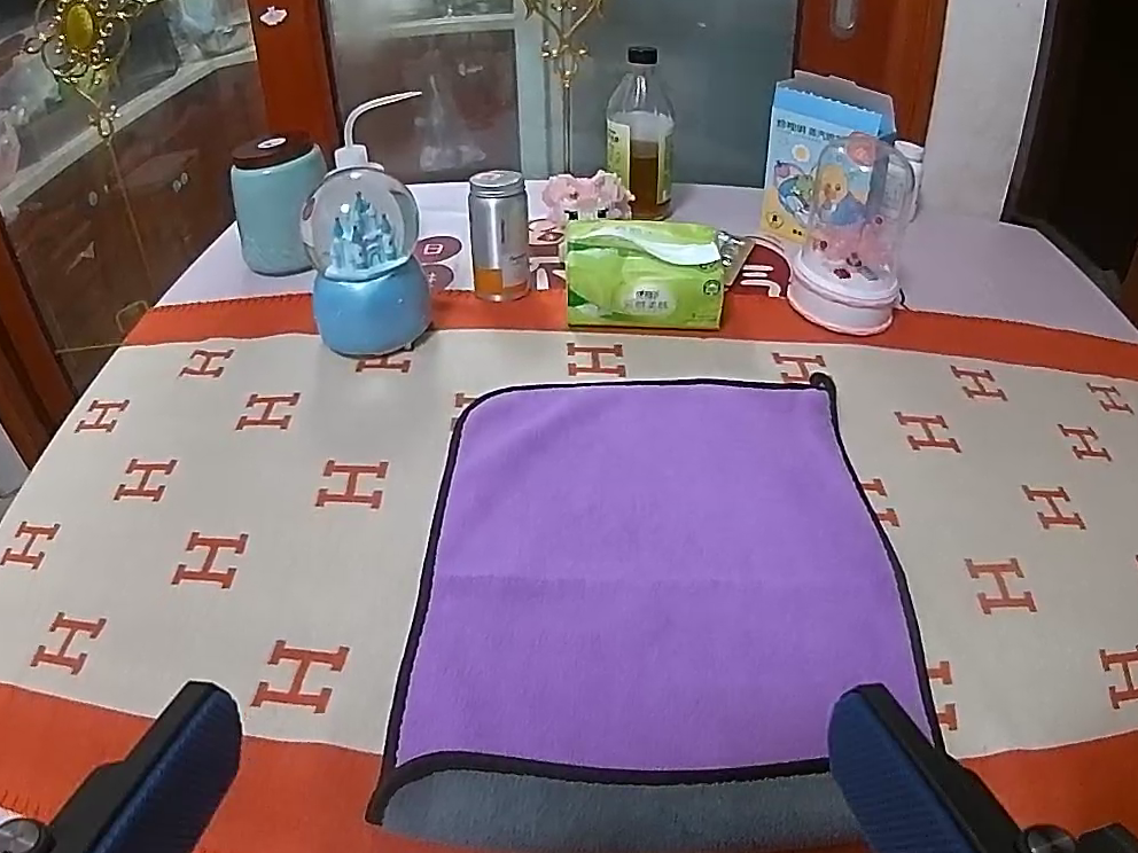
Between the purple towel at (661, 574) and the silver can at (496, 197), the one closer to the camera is the purple towel.
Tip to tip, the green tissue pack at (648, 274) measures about 13.6 centimeters.
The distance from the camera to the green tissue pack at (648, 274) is 55.7 centimeters.
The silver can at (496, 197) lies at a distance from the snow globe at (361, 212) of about 12.1 centimeters.
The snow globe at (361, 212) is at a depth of 52.3 centimeters.
